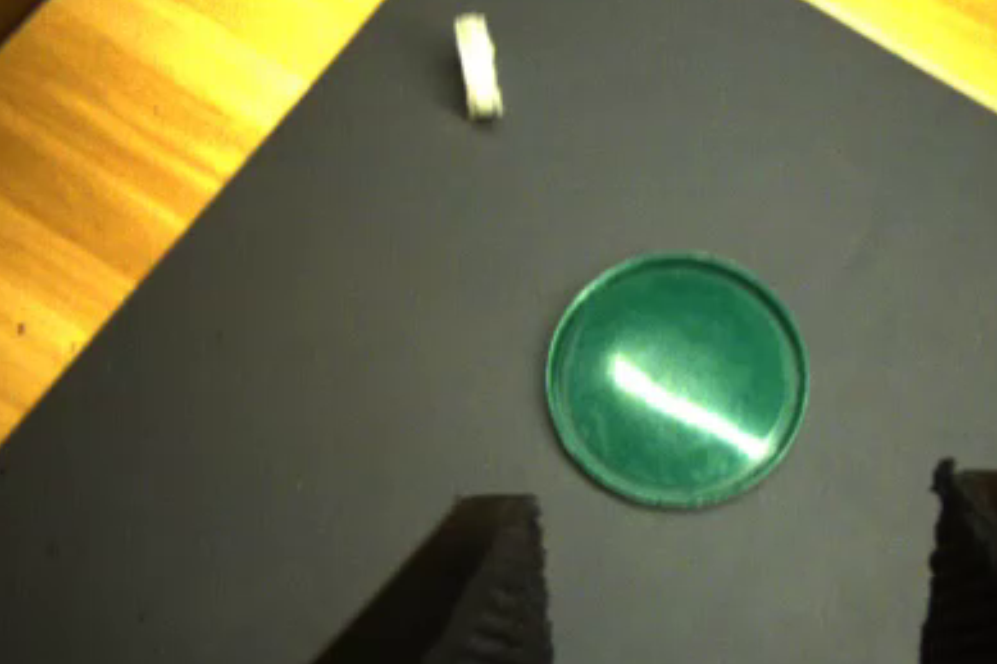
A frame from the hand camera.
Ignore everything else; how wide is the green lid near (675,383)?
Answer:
approx. 6.7 centimetres
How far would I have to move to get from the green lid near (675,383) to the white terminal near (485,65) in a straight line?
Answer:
approx. 9.3 centimetres
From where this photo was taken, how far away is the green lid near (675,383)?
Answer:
approx. 39.6 centimetres
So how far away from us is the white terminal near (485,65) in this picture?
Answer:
approx. 39.3 centimetres
